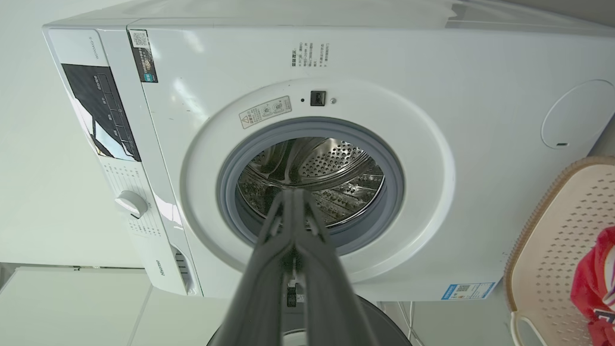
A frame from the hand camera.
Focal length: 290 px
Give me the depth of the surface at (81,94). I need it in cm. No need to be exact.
Roughly 42 cm
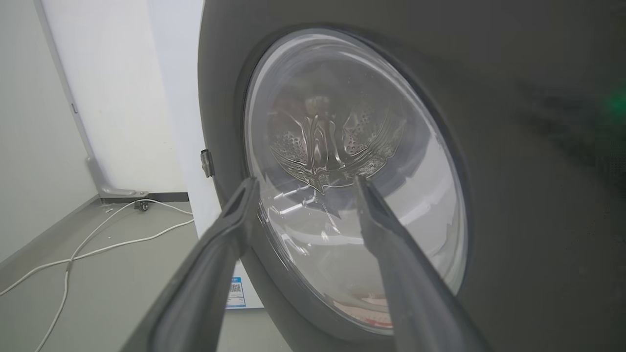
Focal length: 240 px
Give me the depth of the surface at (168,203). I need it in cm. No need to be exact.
Roughly 112 cm
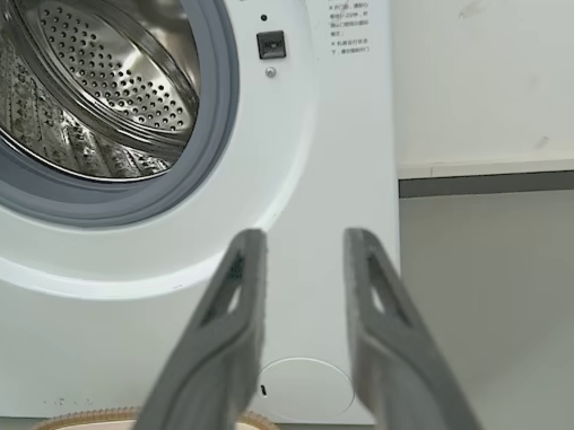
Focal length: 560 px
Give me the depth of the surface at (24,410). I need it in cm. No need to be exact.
Roughly 73 cm
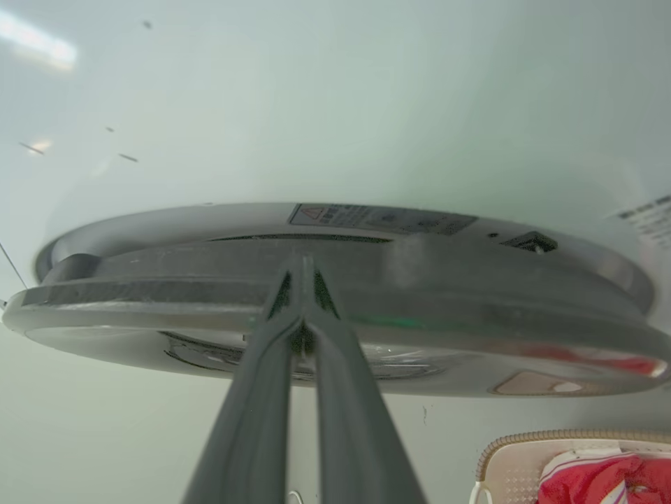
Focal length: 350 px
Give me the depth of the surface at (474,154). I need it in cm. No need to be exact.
Roughly 11 cm
